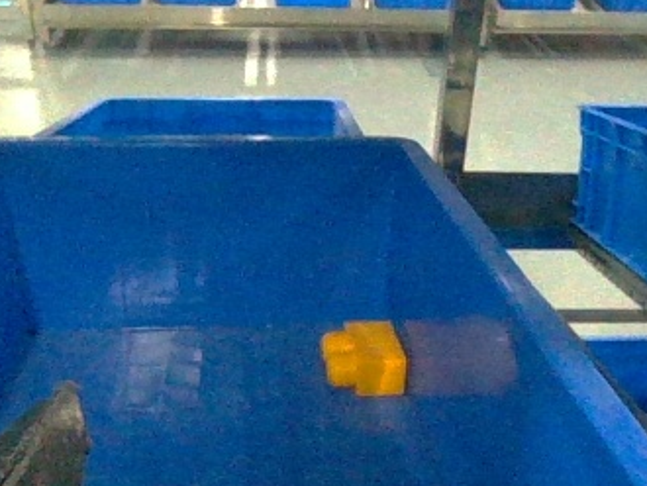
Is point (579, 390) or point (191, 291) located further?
point (191, 291)

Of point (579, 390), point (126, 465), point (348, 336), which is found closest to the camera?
point (579, 390)

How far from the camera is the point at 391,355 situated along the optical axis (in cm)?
58.9

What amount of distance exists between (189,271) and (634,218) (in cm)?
55.3

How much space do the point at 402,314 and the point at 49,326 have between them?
305 millimetres

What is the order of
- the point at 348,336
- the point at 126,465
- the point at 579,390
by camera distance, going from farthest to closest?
the point at 348,336
the point at 126,465
the point at 579,390

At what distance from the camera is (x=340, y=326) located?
2.263ft

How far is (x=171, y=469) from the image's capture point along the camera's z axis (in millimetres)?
518

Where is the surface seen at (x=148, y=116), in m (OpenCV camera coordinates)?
(-0.241, -0.174, 1.085)

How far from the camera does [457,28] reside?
3.272 feet

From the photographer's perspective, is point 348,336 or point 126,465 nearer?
point 126,465

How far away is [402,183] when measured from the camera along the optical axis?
0.627 m

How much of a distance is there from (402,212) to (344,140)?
0.081m

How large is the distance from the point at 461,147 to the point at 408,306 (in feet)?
1.735

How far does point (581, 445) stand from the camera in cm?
29.1

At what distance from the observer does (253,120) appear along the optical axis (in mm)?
1091

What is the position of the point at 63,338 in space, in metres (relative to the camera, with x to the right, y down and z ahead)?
(-0.221, 0.081, 0.672)

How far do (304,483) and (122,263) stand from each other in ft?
0.869

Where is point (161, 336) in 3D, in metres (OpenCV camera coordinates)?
(-0.139, 0.080, 0.676)

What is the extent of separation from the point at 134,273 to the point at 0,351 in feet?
0.414

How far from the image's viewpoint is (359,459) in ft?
1.737

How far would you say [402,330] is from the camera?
2.017ft
